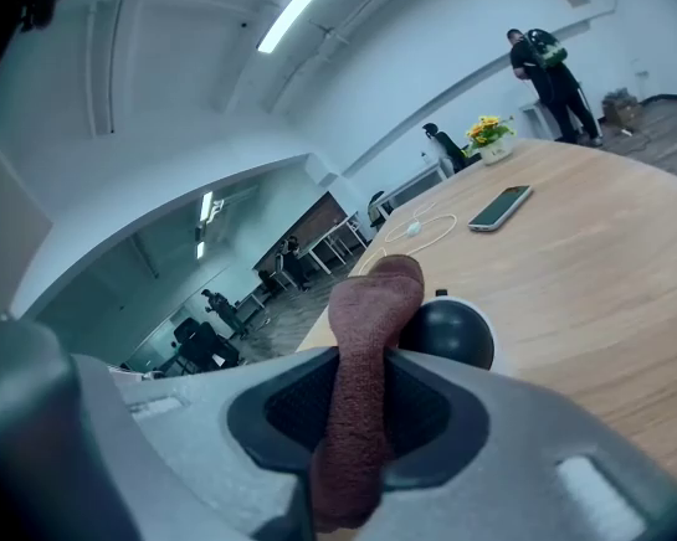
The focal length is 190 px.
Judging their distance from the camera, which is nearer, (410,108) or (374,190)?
(410,108)

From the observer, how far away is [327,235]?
365.4cm

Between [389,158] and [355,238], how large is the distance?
5.766ft

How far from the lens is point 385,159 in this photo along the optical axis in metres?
2.66

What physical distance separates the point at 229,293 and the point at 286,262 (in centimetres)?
254.6

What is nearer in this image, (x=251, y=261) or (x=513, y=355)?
(x=513, y=355)

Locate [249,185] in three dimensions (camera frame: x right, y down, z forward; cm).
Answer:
(-214.4, -195.0, 399.3)

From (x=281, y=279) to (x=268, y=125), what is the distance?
385.8cm

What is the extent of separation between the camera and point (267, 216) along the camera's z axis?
4737 mm

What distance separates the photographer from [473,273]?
0.24 metres

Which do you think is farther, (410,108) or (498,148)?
(410,108)

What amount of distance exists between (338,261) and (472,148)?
12.405 feet

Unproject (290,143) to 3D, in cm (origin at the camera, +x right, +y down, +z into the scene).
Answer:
(-86.6, -211.2, 273.2)

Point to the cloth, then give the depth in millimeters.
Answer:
(365, 319), 101 millimeters

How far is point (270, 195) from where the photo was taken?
4.26 meters

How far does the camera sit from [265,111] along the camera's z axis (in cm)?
253.7

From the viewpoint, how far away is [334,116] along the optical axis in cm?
251.4

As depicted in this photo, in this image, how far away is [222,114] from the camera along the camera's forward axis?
2.00 metres
